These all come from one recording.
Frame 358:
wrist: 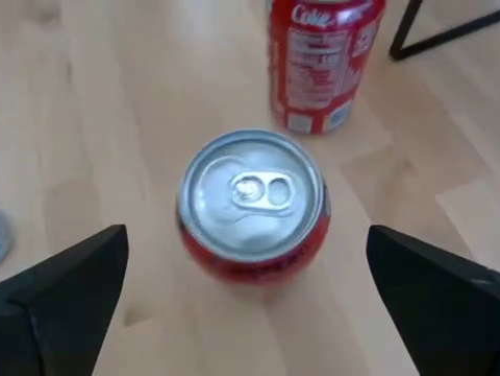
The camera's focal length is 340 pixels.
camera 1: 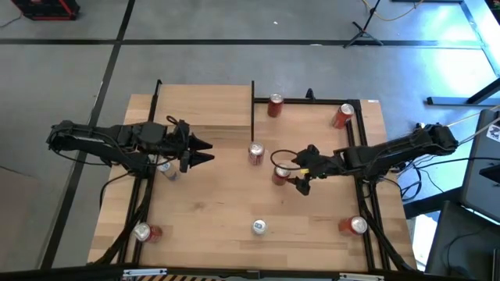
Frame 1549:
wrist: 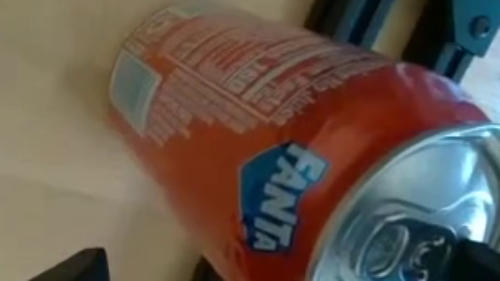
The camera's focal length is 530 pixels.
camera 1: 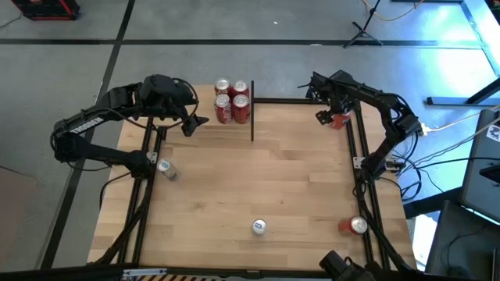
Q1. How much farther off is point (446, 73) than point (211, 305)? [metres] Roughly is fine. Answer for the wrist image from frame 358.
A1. Around 0.06 m.

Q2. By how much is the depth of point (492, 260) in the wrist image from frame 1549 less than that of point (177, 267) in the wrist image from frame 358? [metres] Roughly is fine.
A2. 0.14 m.

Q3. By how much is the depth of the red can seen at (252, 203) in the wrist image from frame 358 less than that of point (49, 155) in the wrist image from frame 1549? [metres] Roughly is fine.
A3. 0.05 m.

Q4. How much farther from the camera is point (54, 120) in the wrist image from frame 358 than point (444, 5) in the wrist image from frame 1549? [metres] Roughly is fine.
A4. 0.09 m.

